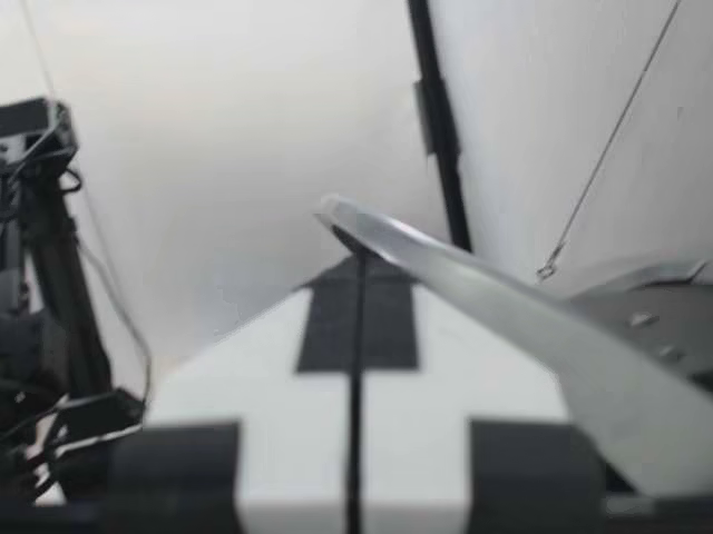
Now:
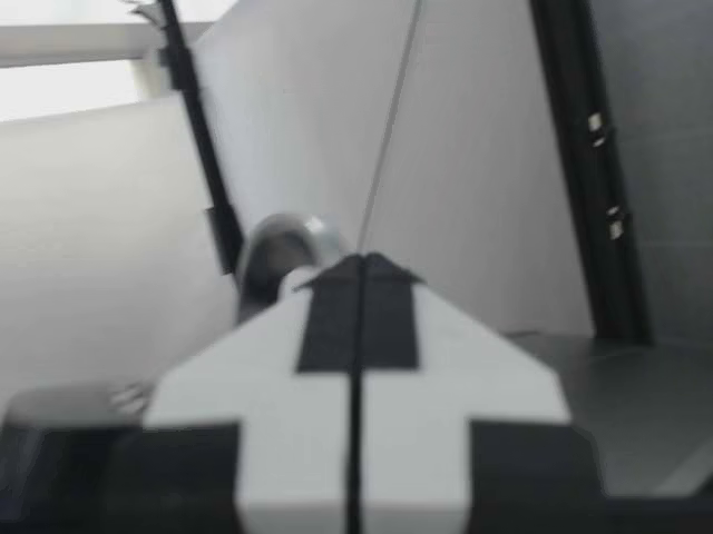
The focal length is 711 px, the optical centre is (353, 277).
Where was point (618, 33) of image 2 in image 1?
out of view
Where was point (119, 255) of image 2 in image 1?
[310, 136]
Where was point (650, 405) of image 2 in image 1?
out of view
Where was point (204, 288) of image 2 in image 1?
[395, 176]
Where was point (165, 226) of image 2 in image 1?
[358, 106]
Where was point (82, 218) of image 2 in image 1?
[275, 95]
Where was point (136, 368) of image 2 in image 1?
[321, 256]
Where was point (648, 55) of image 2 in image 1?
out of view
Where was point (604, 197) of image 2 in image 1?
out of view
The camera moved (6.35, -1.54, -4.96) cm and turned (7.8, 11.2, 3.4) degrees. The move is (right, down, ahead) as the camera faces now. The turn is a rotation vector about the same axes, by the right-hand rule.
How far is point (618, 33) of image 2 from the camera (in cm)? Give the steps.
In image 1: out of view, so can't triangulate
Depth by eye ≈ 32.9 cm
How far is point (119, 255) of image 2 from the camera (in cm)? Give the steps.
In image 1: (310, 136)
Lens distortion: small
With the camera's turn undone = (310, 136) rotated by (-7.8, -11.2, -3.4) degrees = (163, 239)
Parallax in x = 163 − 119 = 44 px
Pixels from centre = 163 − 353 = -190 px
Depth = (focal length × move right − pixels from centre × move ahead) / parallax = (711 × 6.35 − (-190) × (-4.96)) / 44 = (4514.85 − 942.4) / 44 = 3572.45 / 44 = 81.2 cm
